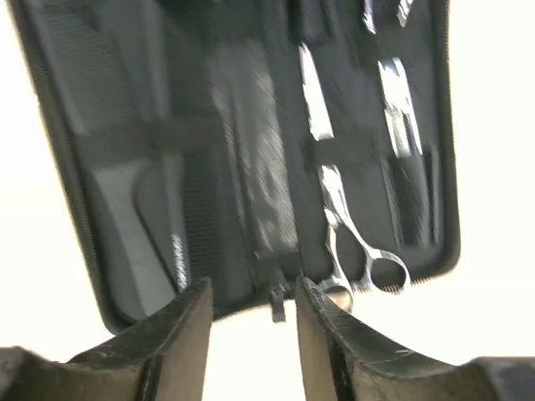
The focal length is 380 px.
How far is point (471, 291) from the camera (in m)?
0.237
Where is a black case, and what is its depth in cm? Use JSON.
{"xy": [173, 106], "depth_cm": 20.1}
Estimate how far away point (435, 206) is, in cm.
21.2
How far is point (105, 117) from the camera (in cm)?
19.8
